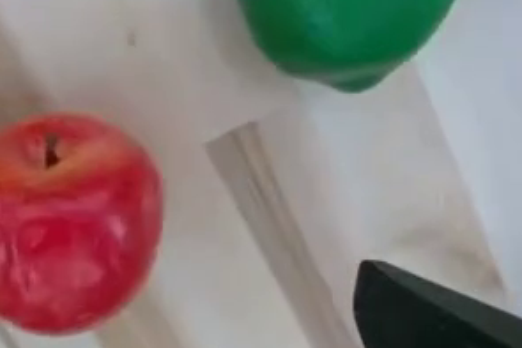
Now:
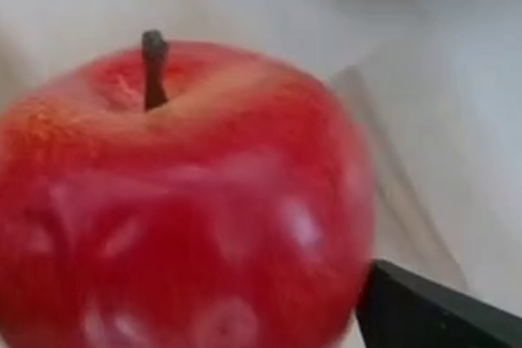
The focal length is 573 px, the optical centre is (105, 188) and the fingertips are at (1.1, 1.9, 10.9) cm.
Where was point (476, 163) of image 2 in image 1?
[322, 184]
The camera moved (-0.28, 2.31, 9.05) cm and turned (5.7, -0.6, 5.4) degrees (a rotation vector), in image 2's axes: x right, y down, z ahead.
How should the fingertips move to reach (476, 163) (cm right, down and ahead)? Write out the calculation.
Match in image 1: (322, 184)
Lens distortion: small
With the camera's turn undone = (322, 184) rotated by (-5.7, 0.6, -5.4) degrees = (331, 220)
Shift in x = 331 - 476 = -145 px
Pixels from centre = 331 - 105 = 226 px
Depth = (focal length * move right - pixels from centre * move ahead) / shift = (573 * (-0.28) - 226 * 9.05) / (-145) = (-160.44 - 2045.3) / (-145) = -2205.74 / (-145) = 15.2 cm
Right of the camera: about 10.0 cm
Down from the camera: about -0.7 cm
From the fingertips = (right, down, depth) - fingertips = (10.0, -0.7, 15.2) - (1.1, 1.9, 10.9) = (8.9, -2.6, 4.3) cm
If I closed now, would that point be between the fingertips? no
